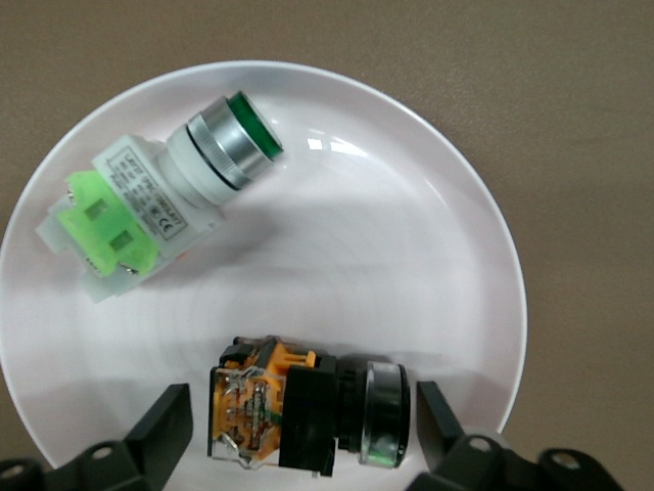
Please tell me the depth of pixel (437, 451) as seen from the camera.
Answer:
12.0 cm
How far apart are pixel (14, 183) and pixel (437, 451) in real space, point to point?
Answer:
17.7 cm
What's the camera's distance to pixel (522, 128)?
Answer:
14.2 cm
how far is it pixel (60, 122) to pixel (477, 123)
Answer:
15.3 cm
